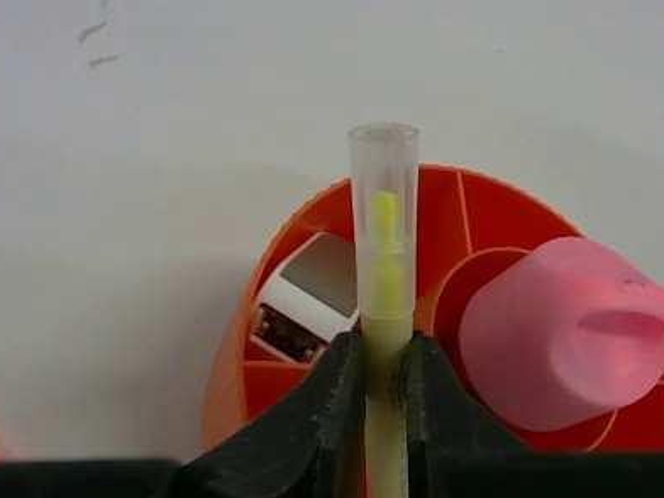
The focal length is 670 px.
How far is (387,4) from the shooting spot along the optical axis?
407mm

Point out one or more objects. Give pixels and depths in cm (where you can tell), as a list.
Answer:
- pale yellow stick [383, 226]: 13.9 cm
- pink capsule [564, 332]: 14.5 cm
- orange tub [229, 363]

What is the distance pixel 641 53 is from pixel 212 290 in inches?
15.05

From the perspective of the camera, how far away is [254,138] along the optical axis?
12.95 inches

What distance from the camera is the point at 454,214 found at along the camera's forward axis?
0.229m

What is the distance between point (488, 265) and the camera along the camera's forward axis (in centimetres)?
18.5

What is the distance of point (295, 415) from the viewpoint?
0.098 m

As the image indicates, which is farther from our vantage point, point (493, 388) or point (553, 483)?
point (493, 388)

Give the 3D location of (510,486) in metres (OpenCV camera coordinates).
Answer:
(0.009, 0.012, 0.032)

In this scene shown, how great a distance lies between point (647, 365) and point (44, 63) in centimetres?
28.0

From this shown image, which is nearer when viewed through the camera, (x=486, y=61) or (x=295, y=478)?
(x=295, y=478)

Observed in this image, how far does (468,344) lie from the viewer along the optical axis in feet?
0.559

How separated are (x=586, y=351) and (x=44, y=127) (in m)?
0.245

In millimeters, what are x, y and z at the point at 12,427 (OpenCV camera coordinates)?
(-108, 61, 238)

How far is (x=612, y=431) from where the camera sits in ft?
0.738

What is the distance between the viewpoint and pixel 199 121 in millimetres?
323

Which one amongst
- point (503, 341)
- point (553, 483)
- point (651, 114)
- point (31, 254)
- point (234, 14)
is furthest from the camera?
point (651, 114)

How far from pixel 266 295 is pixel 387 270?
0.195 feet
